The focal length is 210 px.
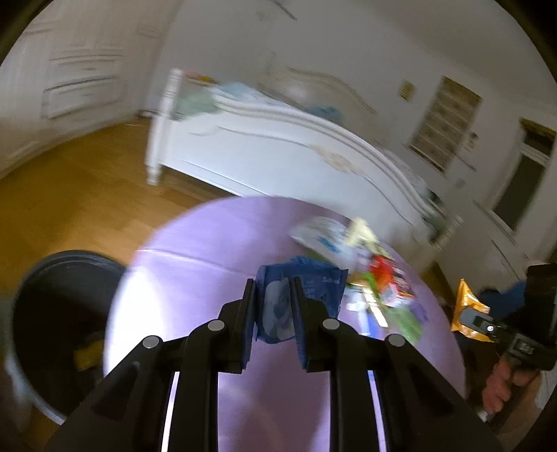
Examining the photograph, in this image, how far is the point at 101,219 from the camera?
790 mm

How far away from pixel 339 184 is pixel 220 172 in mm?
625

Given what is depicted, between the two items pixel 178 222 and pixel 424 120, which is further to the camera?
pixel 424 120

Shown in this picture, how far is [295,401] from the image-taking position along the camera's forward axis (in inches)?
5.49

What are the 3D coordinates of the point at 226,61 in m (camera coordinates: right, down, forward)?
(-0.591, -2.191, 2.041)

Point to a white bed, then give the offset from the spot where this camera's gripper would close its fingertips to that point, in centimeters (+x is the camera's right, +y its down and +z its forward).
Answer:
(279,153), offset (2.9, -42.0, 86.7)

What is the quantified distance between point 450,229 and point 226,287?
4.817 ft

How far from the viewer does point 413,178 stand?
126.9 centimetres

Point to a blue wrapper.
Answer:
[279, 313]

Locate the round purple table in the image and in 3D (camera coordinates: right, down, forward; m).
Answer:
[195, 278], at (-0.075, 0.045, 0.196)

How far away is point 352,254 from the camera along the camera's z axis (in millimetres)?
335

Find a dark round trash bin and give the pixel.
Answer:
(59, 320)

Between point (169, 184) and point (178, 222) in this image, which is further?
point (169, 184)

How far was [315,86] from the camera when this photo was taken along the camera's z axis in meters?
2.32

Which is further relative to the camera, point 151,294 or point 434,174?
point 434,174

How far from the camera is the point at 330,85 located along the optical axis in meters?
2.28

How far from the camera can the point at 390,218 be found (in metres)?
1.10

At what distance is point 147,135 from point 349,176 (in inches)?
71.69

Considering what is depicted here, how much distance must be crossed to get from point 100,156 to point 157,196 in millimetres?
711

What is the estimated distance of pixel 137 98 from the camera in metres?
1.70

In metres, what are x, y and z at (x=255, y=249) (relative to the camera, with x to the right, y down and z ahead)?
(-0.022, 0.022, 0.269)
